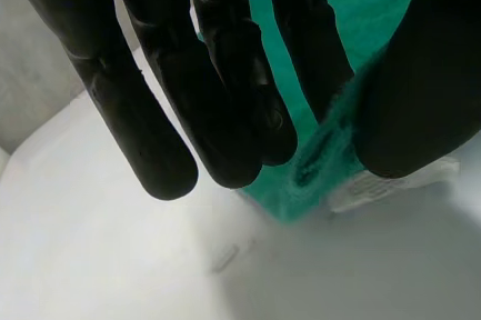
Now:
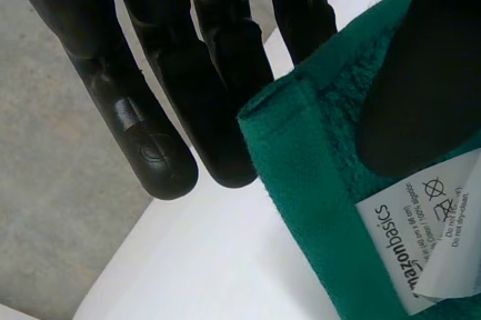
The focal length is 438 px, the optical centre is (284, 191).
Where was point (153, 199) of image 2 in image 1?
hidden
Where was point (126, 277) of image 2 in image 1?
[81, 115]
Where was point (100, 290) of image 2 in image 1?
[53, 125]
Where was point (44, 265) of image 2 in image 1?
[4, 87]
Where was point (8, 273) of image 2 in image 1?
out of view
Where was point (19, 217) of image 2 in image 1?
out of view
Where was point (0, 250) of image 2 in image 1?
out of view
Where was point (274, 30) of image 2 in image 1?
out of view
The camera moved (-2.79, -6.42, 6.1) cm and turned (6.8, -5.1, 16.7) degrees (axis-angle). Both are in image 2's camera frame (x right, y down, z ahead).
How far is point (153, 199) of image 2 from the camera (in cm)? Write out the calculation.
Match in image 1: hidden, so can't triangulate
Depth ≈ 64.4 cm
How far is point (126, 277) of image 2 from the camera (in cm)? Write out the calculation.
Match in image 1: (81, 115)
Lens distortion: small
Corrected for the turn = (81, 115) rotated by (-6.8, 5.1, -16.7) degrees = (122, 222)
Disparity in y = 222 − 277 = -55 px
Pixels from centre = 222 − 191 = 31 px
Depth = (focal length × move down − pixels from centre × move ahead) ÷ disparity = (438 × (-6.42) − 31 × 6.1) ÷ (-55) = (-2811.96 − 189.1) ÷ (-55) = -3001.06 ÷ (-55) = 54.6 cm
